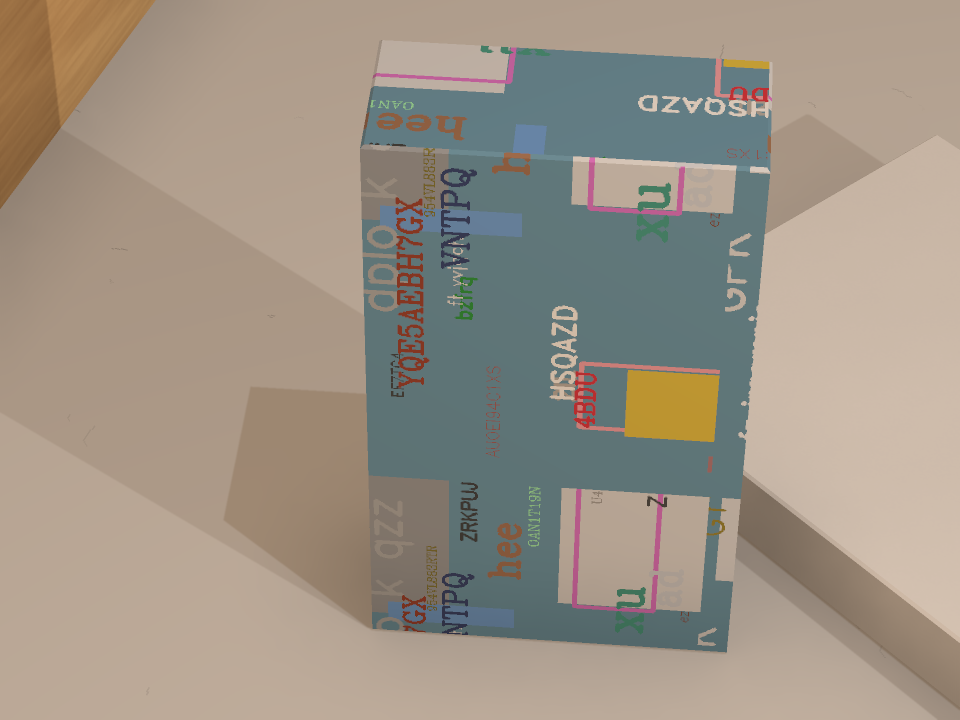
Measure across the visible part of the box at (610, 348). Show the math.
Physical size ≈ 9.2 cm
Opposite edges: (365, 335), (753, 357)
Size in pixels = √((753 − 365)² + (357 − 335)²) = 389 px
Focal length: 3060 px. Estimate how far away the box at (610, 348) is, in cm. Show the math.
Distance from the camera = focal length × physical size ÷ size in pixels = 3060 × 9.2 ÷ 389 = 72.4 cm
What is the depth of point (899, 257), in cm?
87.5
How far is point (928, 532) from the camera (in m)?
0.795
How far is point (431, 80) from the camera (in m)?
0.708
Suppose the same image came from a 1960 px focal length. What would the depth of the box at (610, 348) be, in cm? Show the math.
Distance from the camera = focal length × physical size ÷ size in pixels = 1960 × 9.2 ÷ 389 = 46.4 cm
